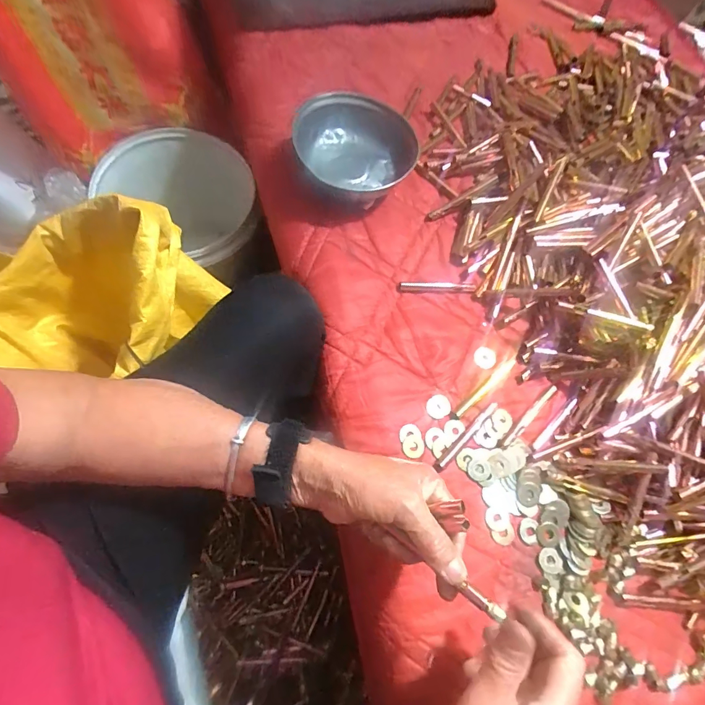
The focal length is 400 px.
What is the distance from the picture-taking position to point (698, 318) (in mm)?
390

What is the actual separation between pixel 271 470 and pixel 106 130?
0.771m

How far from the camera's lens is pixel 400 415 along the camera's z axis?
39.7 centimetres

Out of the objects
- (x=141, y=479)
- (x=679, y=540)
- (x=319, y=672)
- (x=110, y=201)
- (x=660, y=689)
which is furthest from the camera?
(x=319, y=672)

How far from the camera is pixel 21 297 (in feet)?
1.743

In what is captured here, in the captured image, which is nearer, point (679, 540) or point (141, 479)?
point (141, 479)

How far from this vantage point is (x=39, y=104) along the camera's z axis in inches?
29.40

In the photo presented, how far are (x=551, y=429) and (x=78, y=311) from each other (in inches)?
25.81

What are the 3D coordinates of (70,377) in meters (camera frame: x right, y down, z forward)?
(-0.215, 0.019, 0.306)

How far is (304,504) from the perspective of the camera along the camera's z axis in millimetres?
311

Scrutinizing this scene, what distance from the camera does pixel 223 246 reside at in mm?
668

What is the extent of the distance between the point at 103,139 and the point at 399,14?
1.833 ft

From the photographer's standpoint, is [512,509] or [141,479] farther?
[512,509]

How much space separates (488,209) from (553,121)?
219 millimetres

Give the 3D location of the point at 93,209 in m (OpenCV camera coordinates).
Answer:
(-0.305, -0.168, 0.473)

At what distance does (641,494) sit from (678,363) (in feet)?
0.427

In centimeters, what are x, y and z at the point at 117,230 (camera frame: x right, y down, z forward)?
(-29.1, -15.2, 49.8)

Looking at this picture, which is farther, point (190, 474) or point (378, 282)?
point (378, 282)

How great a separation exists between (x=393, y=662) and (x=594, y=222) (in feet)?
1.600

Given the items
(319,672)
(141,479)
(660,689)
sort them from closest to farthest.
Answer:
(141,479) < (660,689) < (319,672)

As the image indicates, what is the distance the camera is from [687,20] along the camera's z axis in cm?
73.5

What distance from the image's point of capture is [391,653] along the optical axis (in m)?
0.334

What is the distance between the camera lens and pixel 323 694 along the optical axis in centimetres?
63.5
